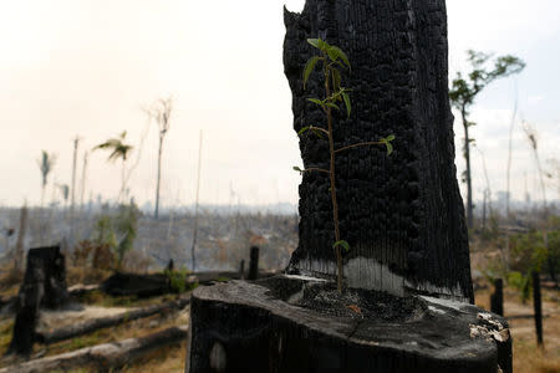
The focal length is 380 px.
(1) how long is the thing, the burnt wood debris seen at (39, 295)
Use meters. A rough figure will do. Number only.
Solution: 1.1
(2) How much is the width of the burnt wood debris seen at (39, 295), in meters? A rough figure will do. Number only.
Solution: 0.5
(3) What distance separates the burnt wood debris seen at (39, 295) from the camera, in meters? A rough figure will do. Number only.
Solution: 3.7
